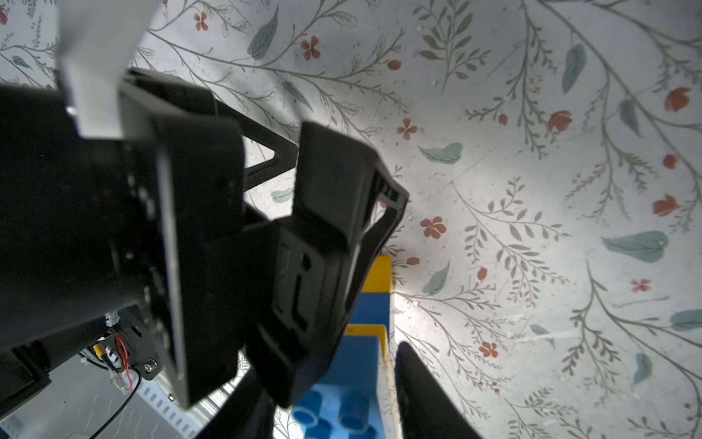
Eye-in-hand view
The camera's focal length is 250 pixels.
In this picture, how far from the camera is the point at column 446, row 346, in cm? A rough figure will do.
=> Around 20 centimeters.
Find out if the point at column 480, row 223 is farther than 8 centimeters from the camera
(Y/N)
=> Y.
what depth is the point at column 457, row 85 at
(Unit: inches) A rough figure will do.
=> Around 6 inches.
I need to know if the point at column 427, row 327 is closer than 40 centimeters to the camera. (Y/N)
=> Y.
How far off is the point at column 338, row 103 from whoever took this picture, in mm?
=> Around 174 millimeters.
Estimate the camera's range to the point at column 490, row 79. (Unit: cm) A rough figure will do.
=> Around 15 centimeters.
